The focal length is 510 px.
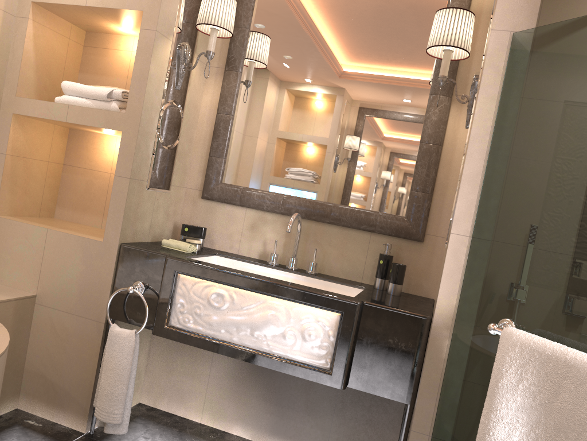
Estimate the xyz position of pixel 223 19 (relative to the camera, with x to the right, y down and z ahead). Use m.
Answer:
(-0.31, -0.90, 2.28)

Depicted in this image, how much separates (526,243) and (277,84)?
231 cm

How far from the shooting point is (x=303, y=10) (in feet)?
8.14

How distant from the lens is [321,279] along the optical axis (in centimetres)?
232

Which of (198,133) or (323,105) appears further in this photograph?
(198,133)

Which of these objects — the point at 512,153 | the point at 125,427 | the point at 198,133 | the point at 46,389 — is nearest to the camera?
the point at 125,427

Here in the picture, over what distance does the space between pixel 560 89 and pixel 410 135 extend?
225 centimetres

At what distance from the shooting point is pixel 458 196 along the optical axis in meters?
1.57

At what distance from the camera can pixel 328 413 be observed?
235cm

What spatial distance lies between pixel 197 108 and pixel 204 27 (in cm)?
40

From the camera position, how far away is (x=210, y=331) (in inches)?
80.5

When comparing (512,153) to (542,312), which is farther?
(512,153)

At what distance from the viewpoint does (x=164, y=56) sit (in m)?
2.26

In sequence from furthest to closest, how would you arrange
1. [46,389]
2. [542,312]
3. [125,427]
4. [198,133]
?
[542,312]
[198,133]
[46,389]
[125,427]

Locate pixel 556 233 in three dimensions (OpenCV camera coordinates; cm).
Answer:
(192, 9, 372)

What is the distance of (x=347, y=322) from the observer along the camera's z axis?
6.12ft

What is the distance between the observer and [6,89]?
7.83 feet

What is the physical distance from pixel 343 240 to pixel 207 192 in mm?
735

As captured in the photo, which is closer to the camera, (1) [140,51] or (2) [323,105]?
(1) [140,51]

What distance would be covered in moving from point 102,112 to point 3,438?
4.63ft

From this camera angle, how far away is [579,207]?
3.73 m

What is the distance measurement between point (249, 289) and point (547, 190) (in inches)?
110

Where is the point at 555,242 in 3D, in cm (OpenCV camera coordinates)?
(191, 16, 371)
